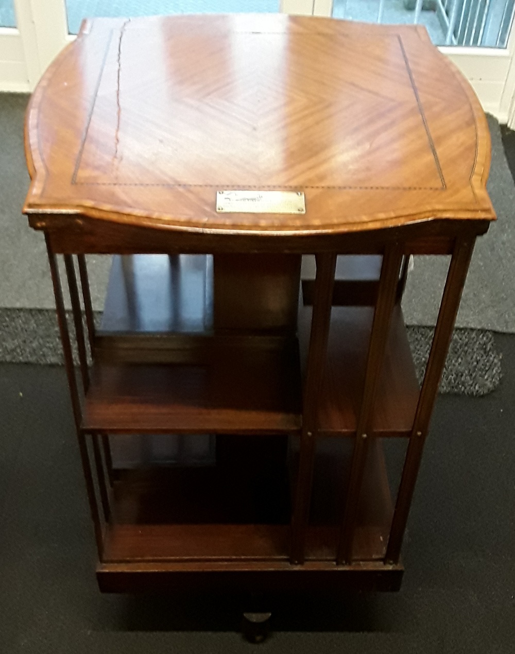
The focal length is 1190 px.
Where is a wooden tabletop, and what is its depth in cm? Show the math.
Location: (256, 125)
Endpoints: (27, 119), (488, 132)
Apparent size = sqrt((488 - 27)^2 + (132 - 119)^2) = 461 px
Physical size ≈ 59.8 cm
Depth = focal length * physical size / apparent size = 1190 * 59.8 / 461 = 154.4 cm
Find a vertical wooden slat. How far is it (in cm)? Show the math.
Location: (429, 390)
Endpoints: (387, 562), (466, 240)
Apparent size = sqrt((466 - 387)^2 + (562 - 240)^2) = 332 px
Physical size ≈ 42.6 cm
Depth = focal length * physical size / apparent size = 1190 * 42.6 / 332 = 152.7 cm
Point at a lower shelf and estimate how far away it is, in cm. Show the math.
Location: (249, 577)
Endpoints: (97, 577), (400, 577)
Apparent size = 400 - 97 = 303 px
Physical size ≈ 44.1 cm
Depth = focal length * physical size / apparent size = 1190 * 44.1 / 303 = 173.2 cm
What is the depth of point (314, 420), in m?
1.555
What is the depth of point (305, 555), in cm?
172.4
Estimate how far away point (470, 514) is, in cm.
206.0
